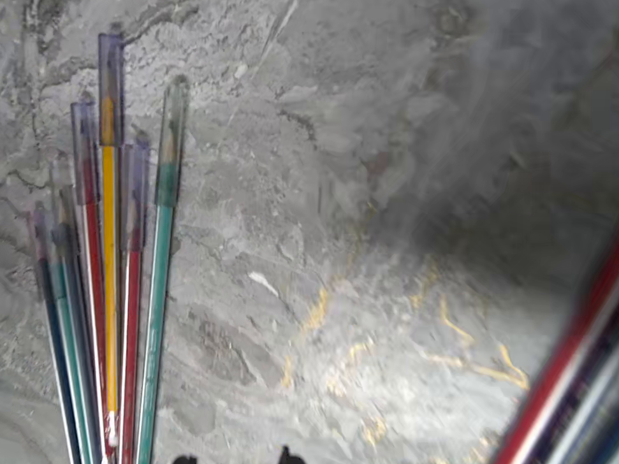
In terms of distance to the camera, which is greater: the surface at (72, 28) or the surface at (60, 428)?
the surface at (60, 428)
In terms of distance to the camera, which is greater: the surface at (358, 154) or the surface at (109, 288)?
the surface at (109, 288)
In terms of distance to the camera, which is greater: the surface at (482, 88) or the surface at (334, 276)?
the surface at (334, 276)
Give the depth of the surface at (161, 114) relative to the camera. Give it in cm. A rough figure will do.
18 centimetres
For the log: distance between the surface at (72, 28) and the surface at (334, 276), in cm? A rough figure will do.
17 centimetres
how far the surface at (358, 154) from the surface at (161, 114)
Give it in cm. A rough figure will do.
9 centimetres
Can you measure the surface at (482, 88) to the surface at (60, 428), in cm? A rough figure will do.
27 centimetres
